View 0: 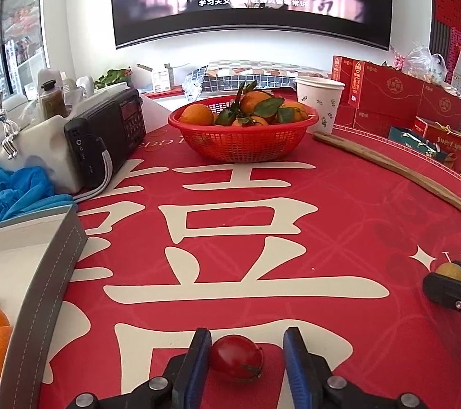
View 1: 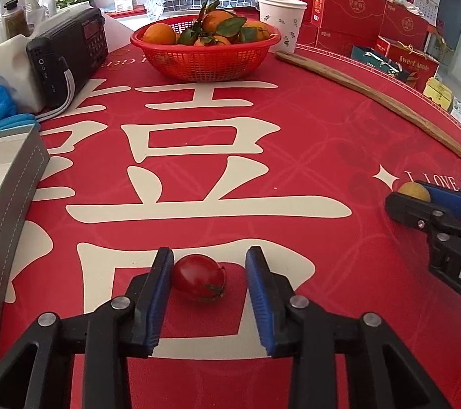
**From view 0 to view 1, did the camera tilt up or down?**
Down

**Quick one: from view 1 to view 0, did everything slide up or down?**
Down

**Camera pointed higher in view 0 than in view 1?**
Yes

